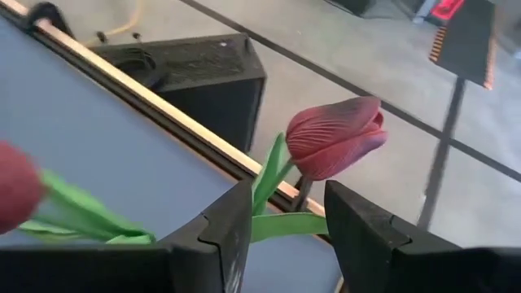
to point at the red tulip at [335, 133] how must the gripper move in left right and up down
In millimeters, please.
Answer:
right: 22 millimeters; up: 20 millimeters
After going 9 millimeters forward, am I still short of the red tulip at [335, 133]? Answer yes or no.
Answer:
yes
